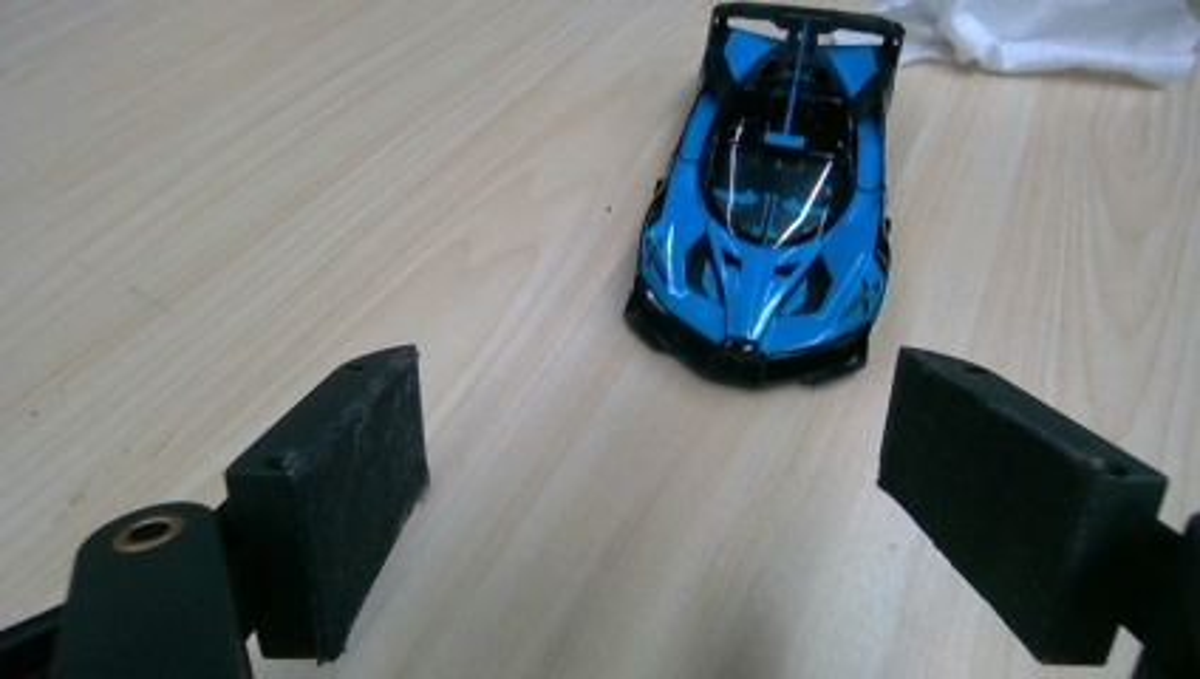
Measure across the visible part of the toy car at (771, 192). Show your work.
True size: about 6.3 cm
Opposite edges: (668, 172), (884, 215)
Size in pixels = sqrt((884 - 668)^2 + (215 - 172)^2) = 220 px
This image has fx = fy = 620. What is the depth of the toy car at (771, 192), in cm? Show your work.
Depth = focal length * true size / size in pixels = 620 * 6.3 / 220 = 17.8 cm
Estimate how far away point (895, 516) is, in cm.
14.4
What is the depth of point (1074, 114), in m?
0.238
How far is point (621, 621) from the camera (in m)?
0.132
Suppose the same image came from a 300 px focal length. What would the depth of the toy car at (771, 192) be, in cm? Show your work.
Depth = focal length * true size / size in pixels = 300 * 6.3 / 220 = 8.6 cm
